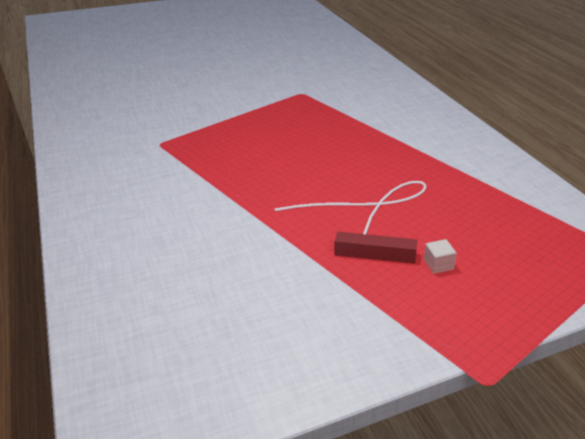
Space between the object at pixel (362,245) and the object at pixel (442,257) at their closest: 0.4 in
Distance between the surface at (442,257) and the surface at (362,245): 3.9 in
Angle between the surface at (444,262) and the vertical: 0°
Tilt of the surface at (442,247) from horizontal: 0°
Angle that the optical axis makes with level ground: 36°
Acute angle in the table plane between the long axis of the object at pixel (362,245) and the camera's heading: 75°
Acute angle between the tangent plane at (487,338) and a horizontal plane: 0°
